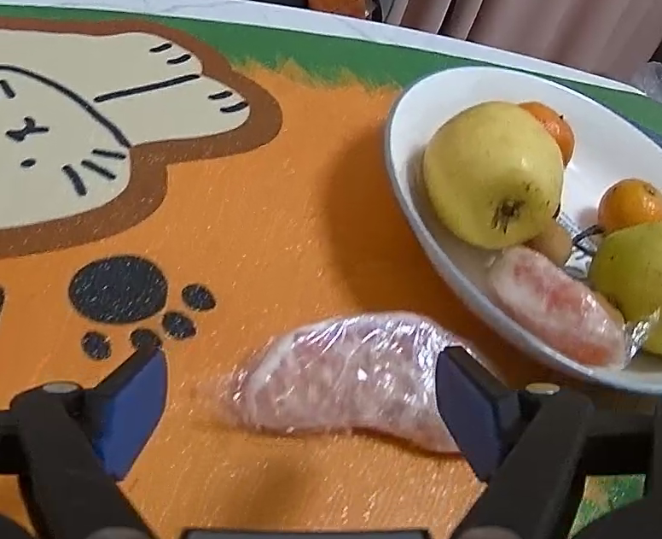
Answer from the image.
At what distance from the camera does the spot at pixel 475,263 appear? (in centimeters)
25.8 cm.
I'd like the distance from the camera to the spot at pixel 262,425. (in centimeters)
20.4 cm.
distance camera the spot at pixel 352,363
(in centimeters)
21.4 cm.
